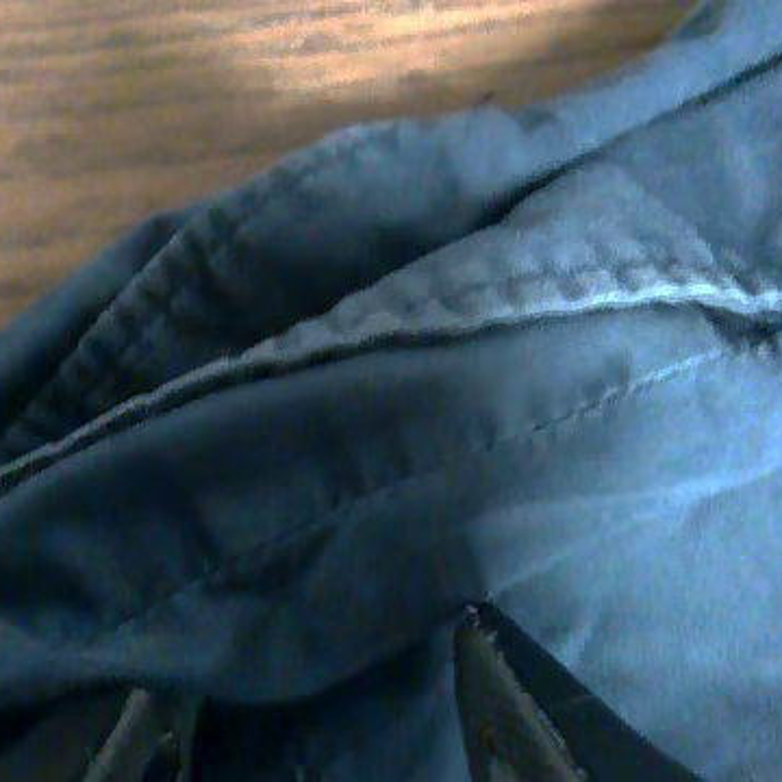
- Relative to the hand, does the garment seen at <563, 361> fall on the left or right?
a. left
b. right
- b
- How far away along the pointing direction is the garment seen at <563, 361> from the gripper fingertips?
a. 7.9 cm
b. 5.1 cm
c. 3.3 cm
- c
